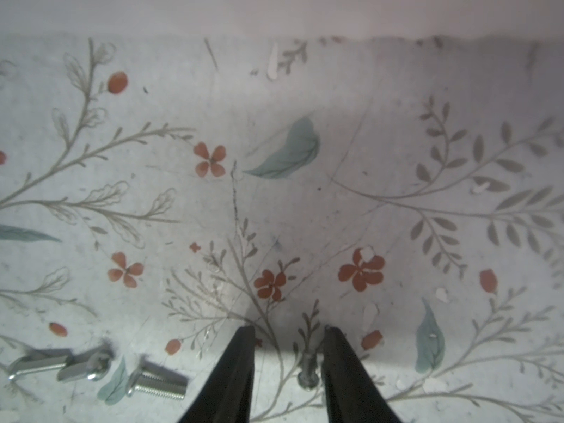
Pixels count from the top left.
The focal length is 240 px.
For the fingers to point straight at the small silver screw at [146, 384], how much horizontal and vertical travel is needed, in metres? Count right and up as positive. (-0.061, -0.021)
